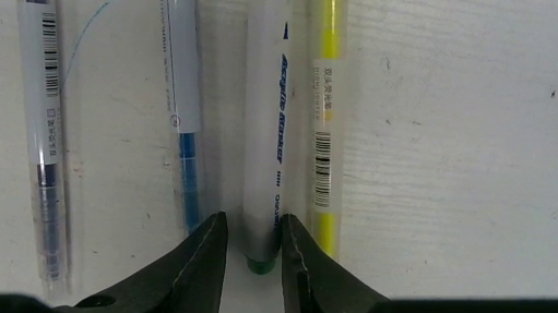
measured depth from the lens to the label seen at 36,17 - 123 millimetres
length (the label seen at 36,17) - 49 millimetres
